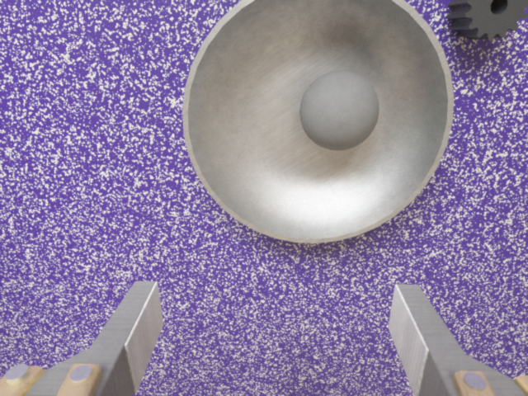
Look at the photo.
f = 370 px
| the ball lateral displacement from the jaws | Right: 1.2 inches |
| sideways and up-down TCP shift to the gear | Right: 4.0 inches, then up: 3.6 inches |
| range to the bowl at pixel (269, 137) | 9.2 inches |
| left-right and up-down from the gripper's centerline to the bowl | Left: 0.2 inches, then up: 1.0 inches |
| the gear distance to camera | 7.3 inches |
| gap fingertips the spot at pixel (58, 77) | 7.9 inches |
| the spot at pixel (25, 270) horizontal side vs hand | Left |
